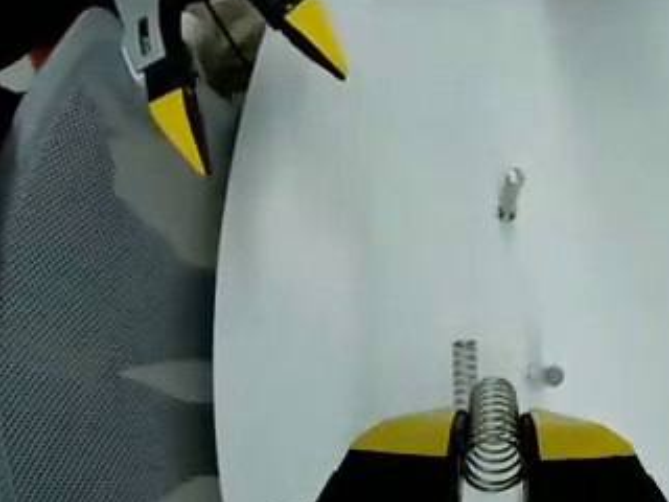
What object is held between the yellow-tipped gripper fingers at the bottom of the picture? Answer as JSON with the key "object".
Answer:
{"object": "metal spring"}
which one closer to camera, the spot at [655, 390] or the spring at [490, 461]?
Answer:
the spring at [490, 461]
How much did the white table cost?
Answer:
Can't tell from the photo
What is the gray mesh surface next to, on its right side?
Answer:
The white tabletop
What's the range from the camera to the spot at [492, 99]? Give it in cm. A rough figure will do.
Answer:
32 cm
